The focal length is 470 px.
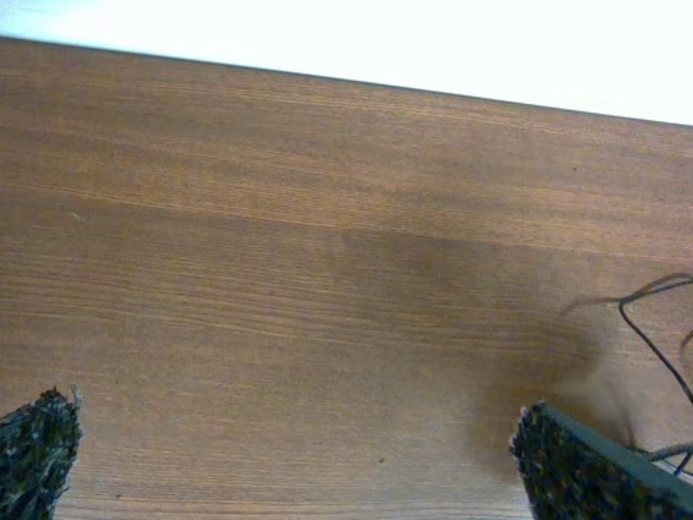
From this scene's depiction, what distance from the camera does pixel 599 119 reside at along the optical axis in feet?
1.668

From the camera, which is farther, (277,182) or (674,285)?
(674,285)

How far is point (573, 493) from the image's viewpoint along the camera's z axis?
8.5cm

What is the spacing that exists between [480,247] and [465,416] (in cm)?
15.6

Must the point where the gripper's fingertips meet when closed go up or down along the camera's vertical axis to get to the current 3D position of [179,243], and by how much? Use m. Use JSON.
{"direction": "up", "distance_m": 0.049}

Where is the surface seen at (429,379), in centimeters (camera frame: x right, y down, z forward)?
(7.4, 10.7, 42.9)

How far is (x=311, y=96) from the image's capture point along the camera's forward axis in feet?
1.502

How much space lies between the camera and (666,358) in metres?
0.473

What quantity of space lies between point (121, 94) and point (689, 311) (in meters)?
0.588

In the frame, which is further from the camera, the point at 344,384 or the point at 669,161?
the point at 669,161

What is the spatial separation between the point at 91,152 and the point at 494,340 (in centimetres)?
41.0

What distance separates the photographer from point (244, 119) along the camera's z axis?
1.450 ft

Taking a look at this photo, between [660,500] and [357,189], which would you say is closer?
[660,500]

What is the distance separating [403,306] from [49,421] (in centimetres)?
37.1

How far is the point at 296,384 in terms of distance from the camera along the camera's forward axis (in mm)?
407

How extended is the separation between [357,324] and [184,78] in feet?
0.938

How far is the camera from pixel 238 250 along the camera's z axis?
16.50 inches

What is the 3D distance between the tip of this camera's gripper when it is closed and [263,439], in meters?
0.329

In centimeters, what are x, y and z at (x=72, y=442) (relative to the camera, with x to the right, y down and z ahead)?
(-5.7, 3.8, 9.2)

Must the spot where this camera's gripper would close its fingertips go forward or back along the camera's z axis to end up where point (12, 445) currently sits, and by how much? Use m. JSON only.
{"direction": "back", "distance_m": 0.025}

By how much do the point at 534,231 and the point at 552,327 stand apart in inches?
3.64

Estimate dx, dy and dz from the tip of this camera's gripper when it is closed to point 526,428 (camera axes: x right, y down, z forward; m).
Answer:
(0.046, 0.001, 0.006)

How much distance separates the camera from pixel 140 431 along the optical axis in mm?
378

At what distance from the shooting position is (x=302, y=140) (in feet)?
1.470

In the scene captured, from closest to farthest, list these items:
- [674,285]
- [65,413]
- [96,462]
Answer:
[65,413] < [96,462] < [674,285]

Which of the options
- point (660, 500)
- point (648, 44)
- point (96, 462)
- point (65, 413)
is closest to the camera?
point (660, 500)

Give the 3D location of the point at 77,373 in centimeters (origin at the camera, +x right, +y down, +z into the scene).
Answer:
(-22.8, 9.6, 37.7)
